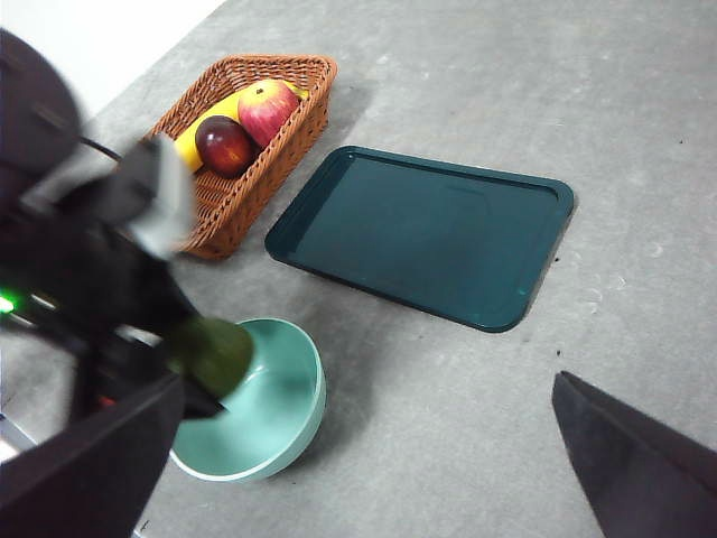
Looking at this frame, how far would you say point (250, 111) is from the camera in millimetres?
544

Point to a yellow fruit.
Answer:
(188, 147)

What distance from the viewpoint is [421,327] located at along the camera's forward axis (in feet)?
1.341

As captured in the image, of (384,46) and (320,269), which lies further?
(384,46)

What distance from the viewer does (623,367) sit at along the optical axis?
0.348 meters

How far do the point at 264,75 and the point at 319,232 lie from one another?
0.867 feet

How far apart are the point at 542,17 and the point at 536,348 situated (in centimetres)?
45.0

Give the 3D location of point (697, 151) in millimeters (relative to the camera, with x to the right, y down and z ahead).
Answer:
(285, -100, 438)

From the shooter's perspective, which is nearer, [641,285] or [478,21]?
[641,285]

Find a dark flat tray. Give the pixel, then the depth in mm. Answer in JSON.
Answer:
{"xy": [426, 235], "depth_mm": 461}

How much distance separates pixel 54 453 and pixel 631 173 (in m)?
0.471

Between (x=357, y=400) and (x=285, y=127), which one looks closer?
(x=357, y=400)

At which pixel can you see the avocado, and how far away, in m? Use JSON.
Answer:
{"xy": [213, 353], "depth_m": 0.298}

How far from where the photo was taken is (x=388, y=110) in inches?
23.46

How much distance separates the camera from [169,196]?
9.19 inches

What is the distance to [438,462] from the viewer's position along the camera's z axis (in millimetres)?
343

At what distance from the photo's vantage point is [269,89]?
546mm

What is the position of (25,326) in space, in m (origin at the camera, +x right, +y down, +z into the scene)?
(-0.186, 0.032, 0.276)

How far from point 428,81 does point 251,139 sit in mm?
222

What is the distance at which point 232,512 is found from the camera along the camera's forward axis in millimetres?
362
